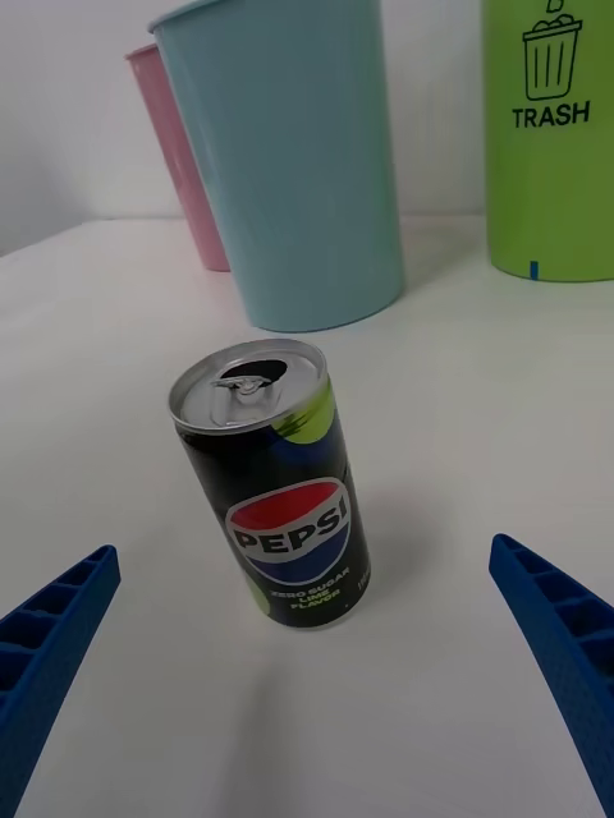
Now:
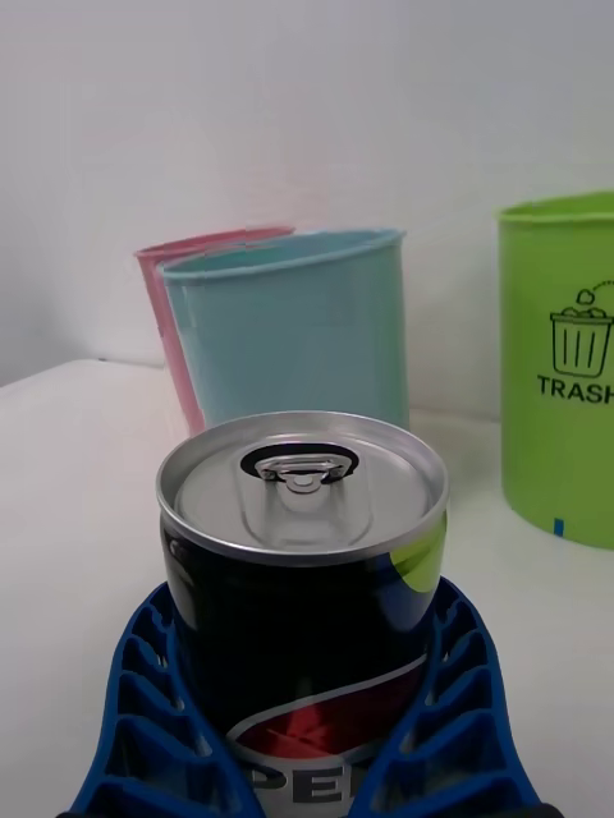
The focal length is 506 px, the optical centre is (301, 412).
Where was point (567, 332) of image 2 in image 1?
[538, 50]
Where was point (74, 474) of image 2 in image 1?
[96, 297]
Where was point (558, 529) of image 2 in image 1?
[533, 273]
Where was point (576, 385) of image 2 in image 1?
[546, 109]
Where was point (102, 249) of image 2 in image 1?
[95, 93]
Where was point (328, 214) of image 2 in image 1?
hidden
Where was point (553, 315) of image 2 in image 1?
[525, 34]
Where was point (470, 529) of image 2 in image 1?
[454, 285]
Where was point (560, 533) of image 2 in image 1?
[536, 276]
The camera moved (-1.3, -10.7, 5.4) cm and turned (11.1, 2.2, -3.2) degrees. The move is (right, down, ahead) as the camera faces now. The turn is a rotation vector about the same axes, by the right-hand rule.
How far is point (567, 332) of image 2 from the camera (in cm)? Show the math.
Same point in image 1: (538, 50)
Lens distortion: too large to triangulate
Depth ≈ 30.0 cm
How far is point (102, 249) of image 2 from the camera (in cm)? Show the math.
Same point in image 1: (95, 93)
Lens distortion: too large to triangulate
Depth ≈ 84.3 cm
